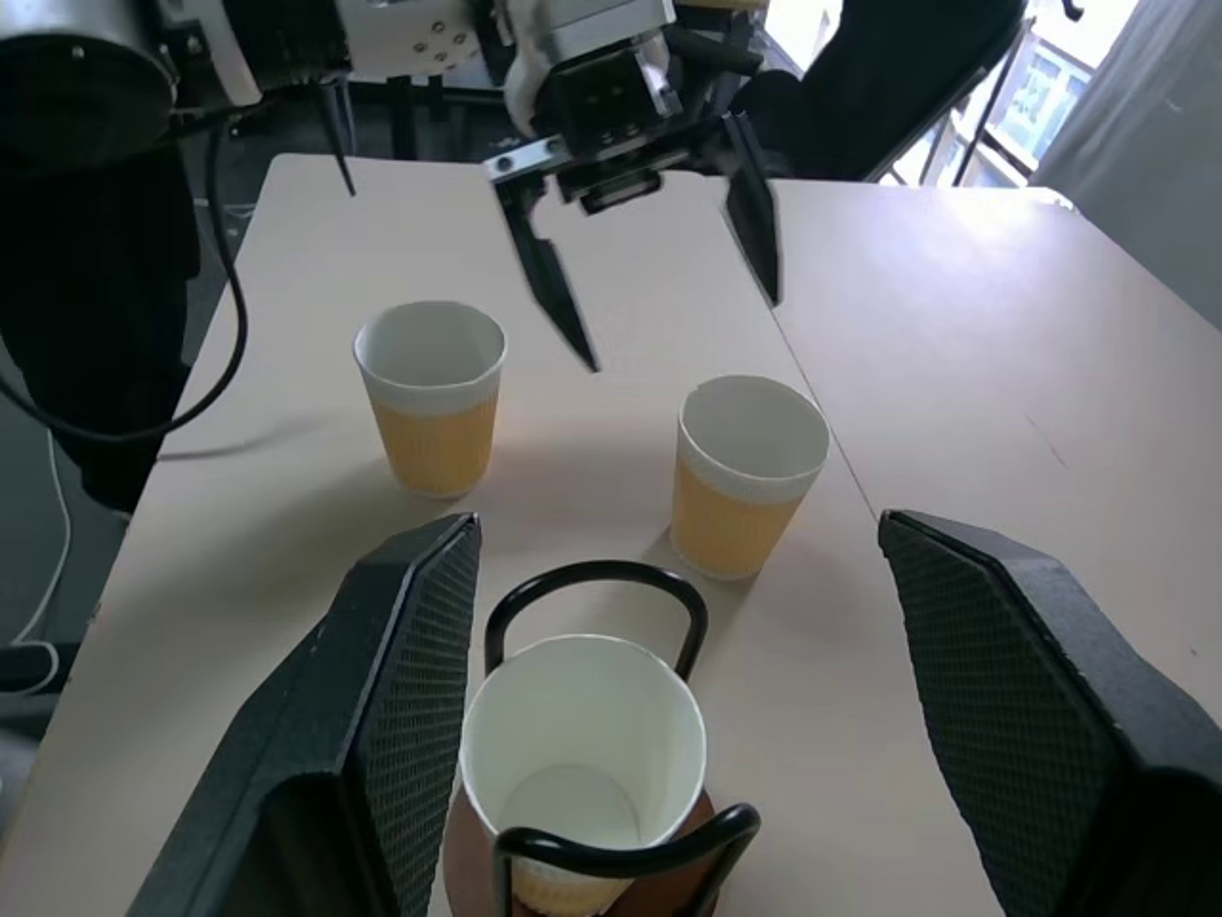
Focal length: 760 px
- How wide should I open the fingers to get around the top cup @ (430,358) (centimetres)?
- 6.1 centimetres
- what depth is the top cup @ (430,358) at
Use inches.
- 16.1 inches
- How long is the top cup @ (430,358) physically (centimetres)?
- 10.2 centimetres
